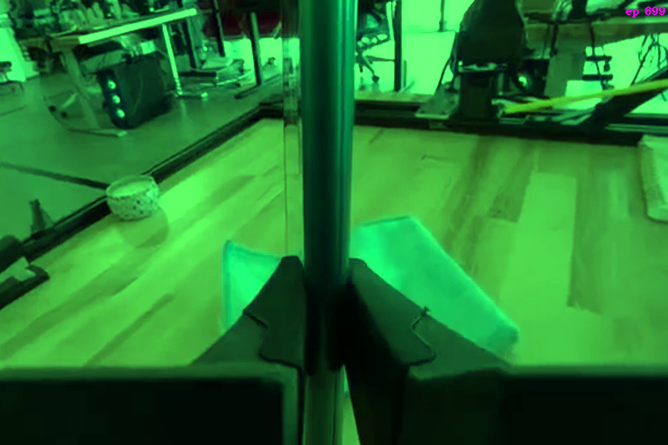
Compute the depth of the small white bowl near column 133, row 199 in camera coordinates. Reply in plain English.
Close to 0.553 m.
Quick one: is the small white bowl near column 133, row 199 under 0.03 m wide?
no
